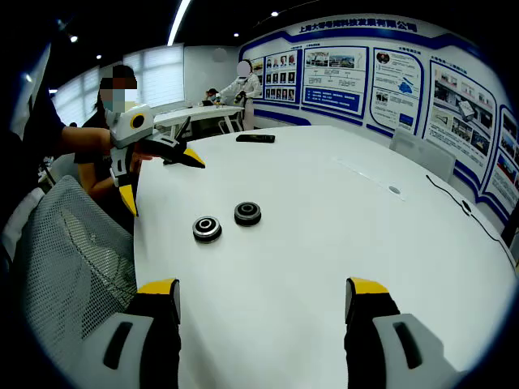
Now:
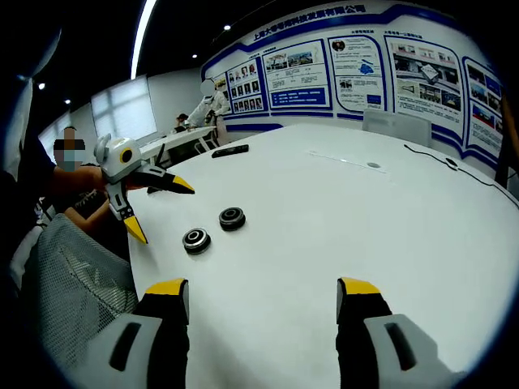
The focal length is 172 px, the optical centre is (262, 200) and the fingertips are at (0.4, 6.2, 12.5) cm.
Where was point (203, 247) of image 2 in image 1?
[213, 238]
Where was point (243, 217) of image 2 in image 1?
[259, 215]
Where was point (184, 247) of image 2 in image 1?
[193, 234]
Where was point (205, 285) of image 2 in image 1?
[212, 277]
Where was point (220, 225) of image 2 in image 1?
[235, 218]
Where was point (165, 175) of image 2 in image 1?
[176, 146]
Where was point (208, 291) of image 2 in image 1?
[215, 284]
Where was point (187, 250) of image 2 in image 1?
[196, 238]
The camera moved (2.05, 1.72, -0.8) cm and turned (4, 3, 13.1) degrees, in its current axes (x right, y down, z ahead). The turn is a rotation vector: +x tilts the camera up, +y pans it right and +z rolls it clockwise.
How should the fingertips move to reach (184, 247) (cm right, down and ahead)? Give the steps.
In image 1: (193, 234)
Lens distortion: too large to triangulate
Depth by eye ≈ 23.0 cm
Right of the camera ≈ -11.6 cm
Down from the camera ≈ 6.9 cm
From the fingertips = (right, down, depth) − fingertips = (-11.6, 6.9, 23.0) − (0.4, 6.2, 12.5) = (-12.0, 0.7, 10.5) cm
Between the fingers? no
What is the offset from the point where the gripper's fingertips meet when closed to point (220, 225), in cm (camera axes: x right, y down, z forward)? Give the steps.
In image 1: (235, 218)
Lens distortion: small
Corrected for the turn = (235, 218) rotated by (-4, -3, -13.1) degrees = (232, 237)
Disparity in x = 232 − 220 = 12 px
Pixels from centre = 232 − 262 = -30 px
Depth = (focal length × move right − pixels from centre × move ahead) / disparity = (172 × 2.05 − (-30) × (-0.8)) / 12 = (352.6 − 24) / 12 = 328.6 / 12 = 27.4 cm
Right of the camera ≈ -6.9 cm
Down from the camera ≈ 4.1 cm
From the fingertips = (right, down, depth) − fingertips = (-6.9, 4.1, 27.4) − (0.4, 6.2, 12.5) = (-7.3, -2.1, 14.9) cm
Between the fingers? no
